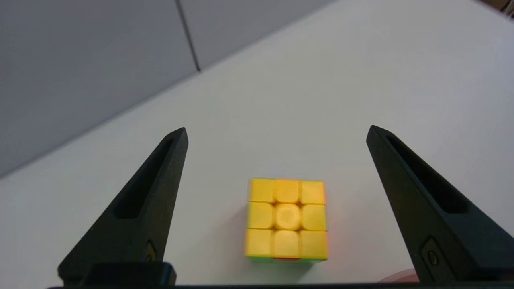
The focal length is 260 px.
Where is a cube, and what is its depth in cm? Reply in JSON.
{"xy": [286, 227], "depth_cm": 17.7}
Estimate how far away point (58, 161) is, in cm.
26.8
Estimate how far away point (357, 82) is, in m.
0.310
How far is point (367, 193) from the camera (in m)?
0.249
